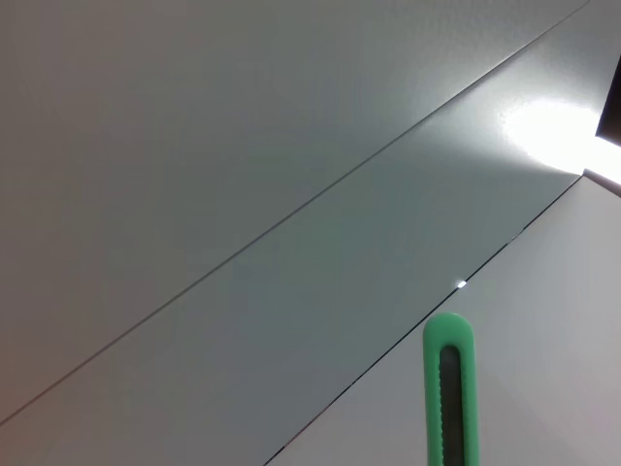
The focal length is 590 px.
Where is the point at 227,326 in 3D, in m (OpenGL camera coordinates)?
(-0.074, -0.088, -0.571)

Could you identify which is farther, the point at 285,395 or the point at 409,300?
the point at 409,300

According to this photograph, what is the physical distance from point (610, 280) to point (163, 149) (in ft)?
2.655

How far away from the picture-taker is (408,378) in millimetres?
867

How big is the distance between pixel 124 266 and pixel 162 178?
0.074 metres

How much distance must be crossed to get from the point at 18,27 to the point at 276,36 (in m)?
0.172

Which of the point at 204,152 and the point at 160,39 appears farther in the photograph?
the point at 204,152

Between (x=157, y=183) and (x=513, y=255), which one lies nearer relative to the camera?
(x=157, y=183)

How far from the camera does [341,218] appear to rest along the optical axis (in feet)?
1.989

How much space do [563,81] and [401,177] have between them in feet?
1.067

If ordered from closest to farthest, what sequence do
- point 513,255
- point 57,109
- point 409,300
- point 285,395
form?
point 57,109
point 285,395
point 409,300
point 513,255

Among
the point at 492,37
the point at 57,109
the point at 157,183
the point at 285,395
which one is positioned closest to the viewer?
the point at 57,109

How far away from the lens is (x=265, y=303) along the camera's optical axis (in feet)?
1.951

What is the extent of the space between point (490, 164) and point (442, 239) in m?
0.117

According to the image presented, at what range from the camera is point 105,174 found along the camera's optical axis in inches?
15.18

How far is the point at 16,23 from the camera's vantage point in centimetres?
30.7

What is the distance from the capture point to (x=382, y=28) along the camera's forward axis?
490 mm

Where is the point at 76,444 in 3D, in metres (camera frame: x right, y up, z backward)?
(-0.195, -0.179, -0.512)

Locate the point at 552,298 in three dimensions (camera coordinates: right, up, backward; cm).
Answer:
(39.0, -9.9, -93.6)

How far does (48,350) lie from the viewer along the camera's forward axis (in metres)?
0.432

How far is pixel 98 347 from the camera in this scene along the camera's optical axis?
1.528ft

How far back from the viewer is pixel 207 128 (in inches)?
16.59

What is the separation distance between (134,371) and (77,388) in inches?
2.02
